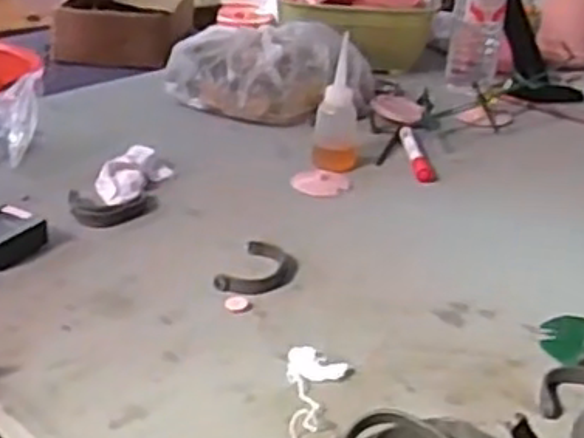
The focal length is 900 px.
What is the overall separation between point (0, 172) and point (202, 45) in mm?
319

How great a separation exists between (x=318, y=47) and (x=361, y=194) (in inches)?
9.94

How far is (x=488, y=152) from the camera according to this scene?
1.072 meters

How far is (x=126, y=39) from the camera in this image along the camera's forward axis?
1747 millimetres

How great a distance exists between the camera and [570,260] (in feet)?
2.842

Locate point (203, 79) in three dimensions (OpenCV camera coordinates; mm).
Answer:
(-107, -170, 1090)

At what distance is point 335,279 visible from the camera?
2.607ft

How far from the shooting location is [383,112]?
1.121 m

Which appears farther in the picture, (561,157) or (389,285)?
(561,157)

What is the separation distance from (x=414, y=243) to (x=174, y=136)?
1.094 ft

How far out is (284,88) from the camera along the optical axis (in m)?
1.091

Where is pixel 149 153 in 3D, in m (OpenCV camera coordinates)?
(-0.150, -0.069, 0.949)

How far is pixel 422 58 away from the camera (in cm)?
130.5

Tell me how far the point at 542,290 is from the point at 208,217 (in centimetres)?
32.2

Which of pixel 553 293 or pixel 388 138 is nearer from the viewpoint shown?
pixel 553 293

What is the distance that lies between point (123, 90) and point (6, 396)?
585mm

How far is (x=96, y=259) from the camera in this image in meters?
0.810

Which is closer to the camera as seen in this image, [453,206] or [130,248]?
[130,248]

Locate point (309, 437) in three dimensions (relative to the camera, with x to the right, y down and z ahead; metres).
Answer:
(0.012, 0.148, 0.618)

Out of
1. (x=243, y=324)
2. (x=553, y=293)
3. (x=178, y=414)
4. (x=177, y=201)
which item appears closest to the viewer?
(x=178, y=414)

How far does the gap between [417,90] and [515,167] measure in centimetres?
23.4

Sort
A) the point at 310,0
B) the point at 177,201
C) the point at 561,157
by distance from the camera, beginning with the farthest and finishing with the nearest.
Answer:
the point at 310,0
the point at 561,157
the point at 177,201

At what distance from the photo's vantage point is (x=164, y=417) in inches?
24.76
